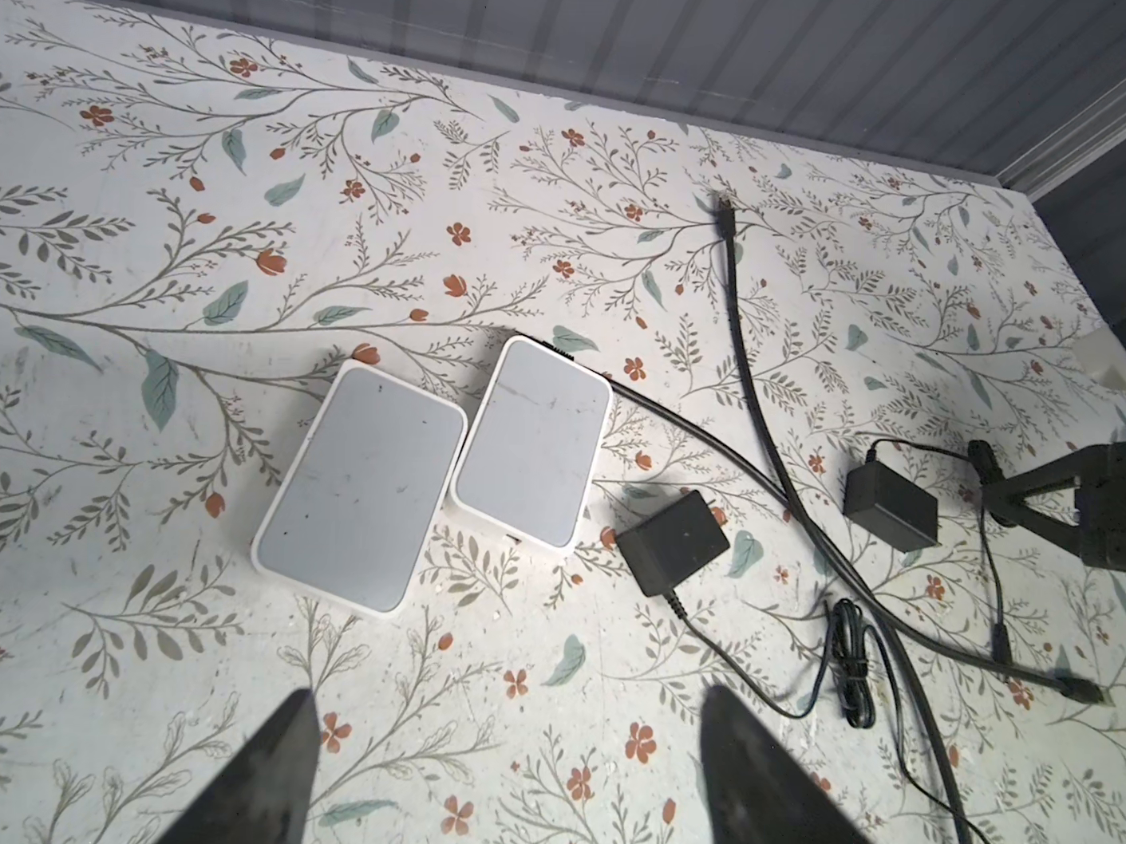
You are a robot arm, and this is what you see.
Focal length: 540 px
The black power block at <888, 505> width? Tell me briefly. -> The black power block at <888, 505>: about 40 millimetres.
